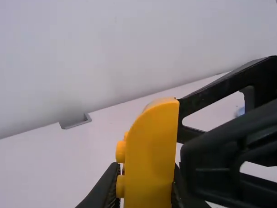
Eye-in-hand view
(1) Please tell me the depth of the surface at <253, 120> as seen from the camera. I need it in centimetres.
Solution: 5.0 cm.
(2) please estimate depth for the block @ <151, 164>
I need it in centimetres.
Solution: 6.7 cm or so.
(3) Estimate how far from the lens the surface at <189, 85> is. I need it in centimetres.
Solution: Somewhere near 59.0 cm.
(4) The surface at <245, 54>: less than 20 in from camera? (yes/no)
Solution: No
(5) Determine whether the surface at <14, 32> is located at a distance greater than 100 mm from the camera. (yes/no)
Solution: Yes
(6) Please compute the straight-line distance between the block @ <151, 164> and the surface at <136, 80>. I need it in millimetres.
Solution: Best guess: 430 mm.
